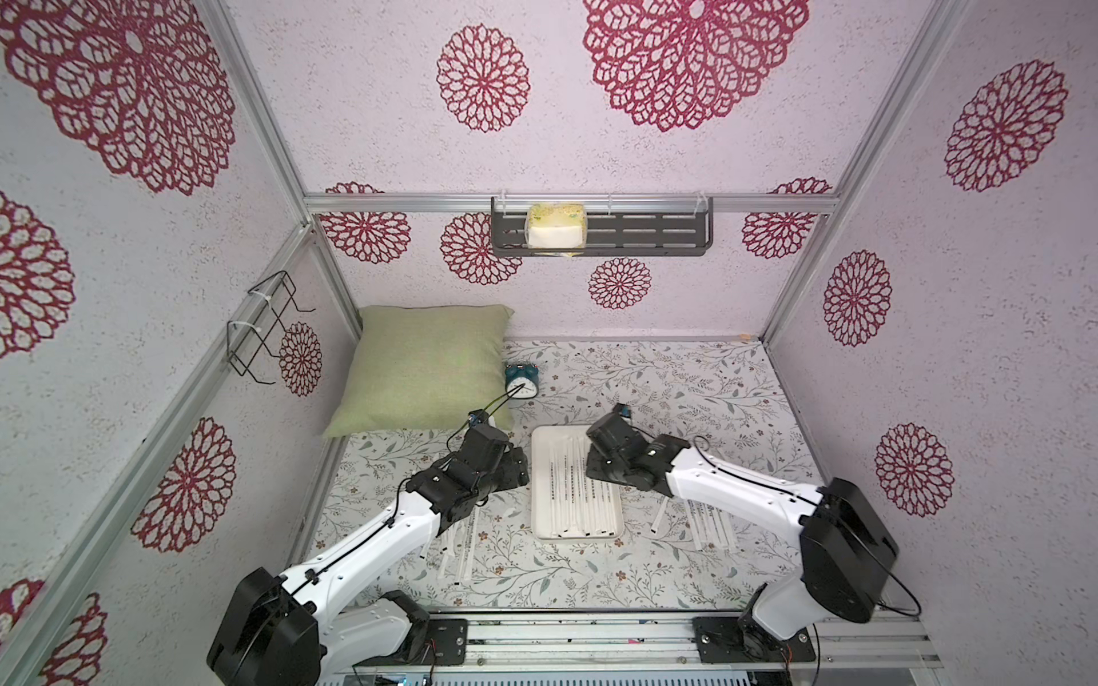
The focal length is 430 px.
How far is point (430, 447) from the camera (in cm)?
101.9
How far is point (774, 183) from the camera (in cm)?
95.0
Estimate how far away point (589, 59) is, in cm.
76.3
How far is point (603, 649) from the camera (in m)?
0.752
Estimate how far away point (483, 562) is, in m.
0.847
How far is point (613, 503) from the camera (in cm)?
91.8
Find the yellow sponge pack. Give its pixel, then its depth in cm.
(553, 227), 92.1 cm
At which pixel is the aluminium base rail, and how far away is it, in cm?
(878, 637), 77.5 cm
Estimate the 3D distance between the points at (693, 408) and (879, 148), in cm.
65.2
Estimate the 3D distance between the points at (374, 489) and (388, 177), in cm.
68.4
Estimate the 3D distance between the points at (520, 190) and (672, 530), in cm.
80.3
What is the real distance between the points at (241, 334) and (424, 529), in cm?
50.3
